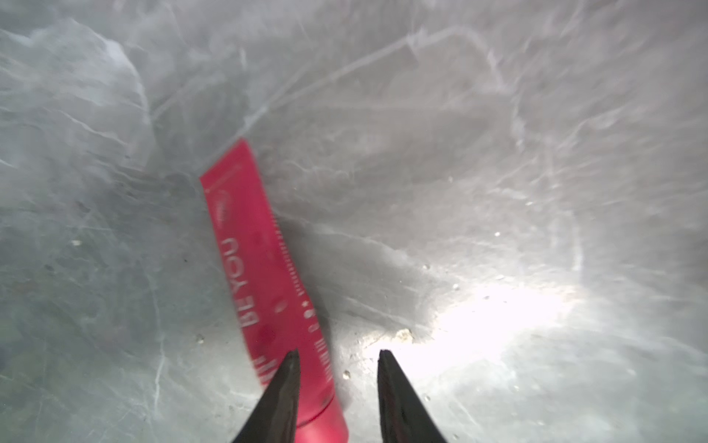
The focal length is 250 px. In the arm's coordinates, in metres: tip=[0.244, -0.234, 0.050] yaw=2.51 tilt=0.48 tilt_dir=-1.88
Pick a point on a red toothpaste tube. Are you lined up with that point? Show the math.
Red toothpaste tube: pixel (260, 260)
Where the gripper would land: (356, 320)
Gap right in the picture ≈ -0.044 m
Gap up in the picture ≈ 0.033 m
Picture right, in the arm's axes = (cos(yaw), sin(yaw)) = (cos(2.51), sin(2.51)) = (-0.807, 0.590)
Picture up, in the arm's axes = (-sin(yaw), cos(yaw)) = (-0.590, -0.807)
Move = gap right · picture right + gap up · picture up = -0.044 · (-0.807, 0.590) + 0.033 · (-0.590, -0.807) = (0.016, -0.053) m
Goal = tip + move = (0.244, -0.234) + (0.016, -0.053) = (0.260, -0.287) m
Length of the move = √(0.016² + (-0.053)²) = 0.055 m
Lined up (within 0.02 m)? 0.055 ≥ 0.02, so no
